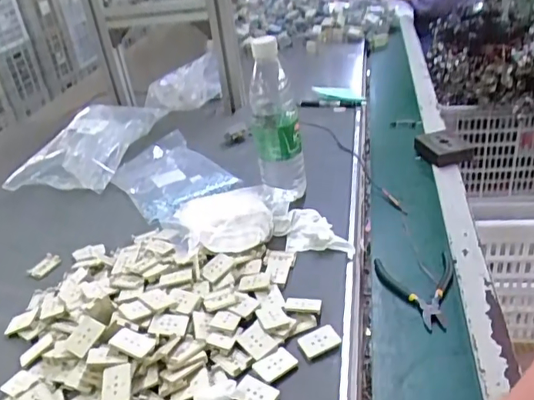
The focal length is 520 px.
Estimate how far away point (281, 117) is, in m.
0.675
